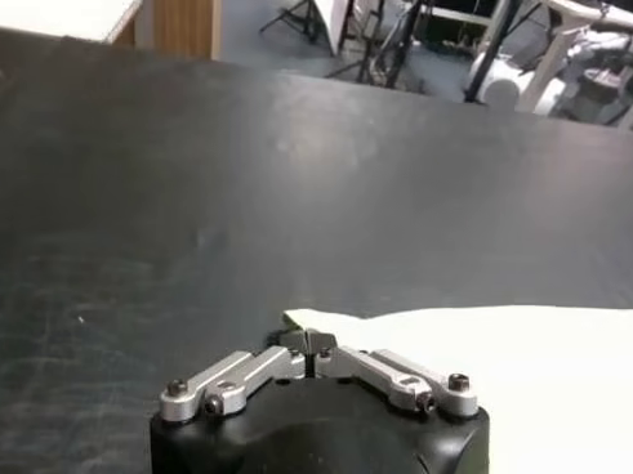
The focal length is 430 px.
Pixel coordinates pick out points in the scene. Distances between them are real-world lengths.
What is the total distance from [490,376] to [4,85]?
44.5 centimetres

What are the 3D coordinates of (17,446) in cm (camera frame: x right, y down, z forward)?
(-12.1, 8.5, 16.1)

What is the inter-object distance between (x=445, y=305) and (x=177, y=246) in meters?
0.18

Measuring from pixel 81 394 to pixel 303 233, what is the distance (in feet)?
0.56

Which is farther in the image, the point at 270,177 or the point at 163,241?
the point at 270,177

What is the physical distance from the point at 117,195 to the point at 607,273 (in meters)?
0.38

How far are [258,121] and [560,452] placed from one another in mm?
338

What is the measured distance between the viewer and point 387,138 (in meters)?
0.44

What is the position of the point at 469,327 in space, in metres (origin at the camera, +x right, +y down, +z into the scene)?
(0.093, 0.055, 0.264)

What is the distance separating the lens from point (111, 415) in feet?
0.59

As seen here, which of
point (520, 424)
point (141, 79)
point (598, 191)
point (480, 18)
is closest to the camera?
point (520, 424)

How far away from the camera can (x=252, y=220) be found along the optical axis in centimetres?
29.9

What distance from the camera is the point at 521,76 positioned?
2.58 metres

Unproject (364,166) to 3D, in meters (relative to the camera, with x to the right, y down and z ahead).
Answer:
(0.043, -0.064, 0.389)

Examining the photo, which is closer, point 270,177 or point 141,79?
point 270,177

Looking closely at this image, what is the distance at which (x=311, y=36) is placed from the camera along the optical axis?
10.634 feet

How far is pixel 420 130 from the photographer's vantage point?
0.47 m

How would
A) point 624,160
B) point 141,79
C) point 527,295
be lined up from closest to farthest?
point 527,295 < point 141,79 < point 624,160

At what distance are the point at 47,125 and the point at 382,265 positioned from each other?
0.937 feet

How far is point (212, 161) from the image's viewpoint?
1.116 ft

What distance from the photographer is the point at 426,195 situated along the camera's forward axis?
0.38 meters

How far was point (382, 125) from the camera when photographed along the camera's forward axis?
18.10 inches
